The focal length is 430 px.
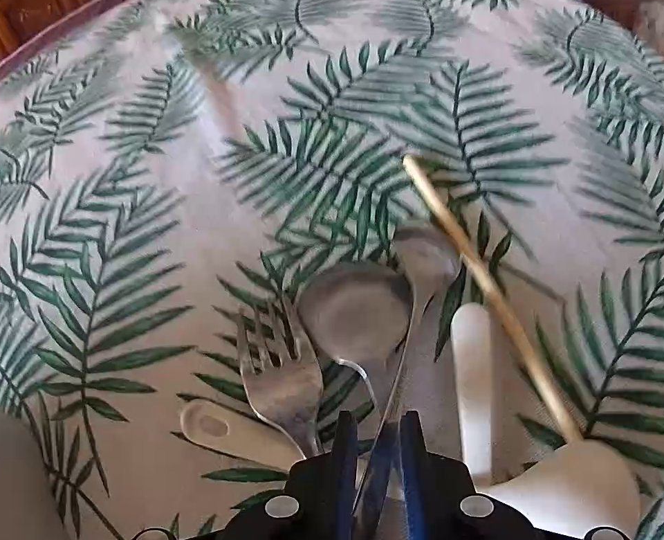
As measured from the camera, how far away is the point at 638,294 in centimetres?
15.5

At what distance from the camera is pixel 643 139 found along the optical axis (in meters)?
0.20

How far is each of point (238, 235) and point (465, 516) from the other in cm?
15.4

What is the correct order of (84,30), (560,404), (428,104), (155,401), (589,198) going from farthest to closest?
(84,30)
(428,104)
(589,198)
(155,401)
(560,404)

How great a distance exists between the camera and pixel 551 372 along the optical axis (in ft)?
0.47

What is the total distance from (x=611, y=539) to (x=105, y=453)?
0.580 ft

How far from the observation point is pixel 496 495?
11.2 centimetres

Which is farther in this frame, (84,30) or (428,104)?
(84,30)

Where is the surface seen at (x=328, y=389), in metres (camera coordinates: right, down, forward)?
(-0.002, 0.044, 0.152)

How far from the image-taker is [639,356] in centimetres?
14.1

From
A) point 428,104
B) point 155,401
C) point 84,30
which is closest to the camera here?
point 155,401

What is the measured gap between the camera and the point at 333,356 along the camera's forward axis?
5.93 inches

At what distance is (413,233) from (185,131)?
152 mm

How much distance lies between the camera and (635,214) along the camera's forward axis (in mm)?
176

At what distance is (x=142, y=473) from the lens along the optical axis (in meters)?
0.14

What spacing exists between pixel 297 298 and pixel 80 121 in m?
0.24

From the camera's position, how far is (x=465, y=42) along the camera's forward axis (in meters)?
0.26

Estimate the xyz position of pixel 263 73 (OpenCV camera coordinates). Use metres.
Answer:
(-0.047, -0.130, 0.257)

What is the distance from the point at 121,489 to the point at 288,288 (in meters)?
0.11

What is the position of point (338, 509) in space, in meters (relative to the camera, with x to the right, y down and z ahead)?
(0.000, 0.049, 0.078)

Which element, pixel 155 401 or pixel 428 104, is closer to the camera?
pixel 155 401

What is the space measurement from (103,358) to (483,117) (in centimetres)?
22.8
